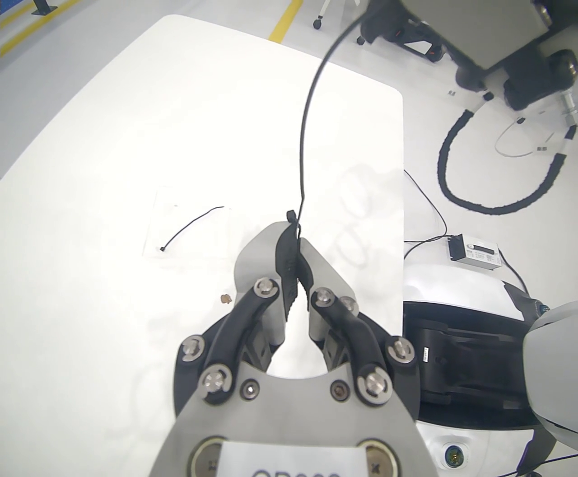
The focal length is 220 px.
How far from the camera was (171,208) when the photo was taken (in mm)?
292

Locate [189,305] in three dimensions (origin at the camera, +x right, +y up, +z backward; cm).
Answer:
(-12.4, -8.0, -25.4)

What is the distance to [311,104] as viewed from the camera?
428mm

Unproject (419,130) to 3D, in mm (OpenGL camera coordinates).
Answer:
(876, 752, -1460)

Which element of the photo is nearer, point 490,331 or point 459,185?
point 490,331

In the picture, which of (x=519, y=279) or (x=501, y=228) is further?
(x=501, y=228)

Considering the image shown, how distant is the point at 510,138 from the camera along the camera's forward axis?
1.705 metres

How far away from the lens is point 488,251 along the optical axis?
109.0cm

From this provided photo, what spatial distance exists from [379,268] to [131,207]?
35.9 cm

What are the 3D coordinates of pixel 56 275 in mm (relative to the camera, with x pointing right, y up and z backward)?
(-273, -43, -232)

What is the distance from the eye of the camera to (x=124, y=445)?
0.193 meters

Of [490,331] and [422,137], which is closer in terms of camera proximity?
[490,331]

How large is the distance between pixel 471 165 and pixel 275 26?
1.810m

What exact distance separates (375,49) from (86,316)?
243.8 cm

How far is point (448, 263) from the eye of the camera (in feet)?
3.621

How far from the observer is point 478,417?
1.769ft

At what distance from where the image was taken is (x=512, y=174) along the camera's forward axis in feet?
5.018

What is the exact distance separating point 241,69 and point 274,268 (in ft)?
1.614

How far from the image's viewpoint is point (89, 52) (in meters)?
1.175

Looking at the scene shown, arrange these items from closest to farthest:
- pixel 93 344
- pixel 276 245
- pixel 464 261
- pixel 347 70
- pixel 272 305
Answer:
pixel 272 305, pixel 276 245, pixel 93 344, pixel 347 70, pixel 464 261

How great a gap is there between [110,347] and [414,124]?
187.0 centimetres

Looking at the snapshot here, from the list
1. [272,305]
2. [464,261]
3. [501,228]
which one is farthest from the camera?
[501,228]

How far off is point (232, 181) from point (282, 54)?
0.365 metres
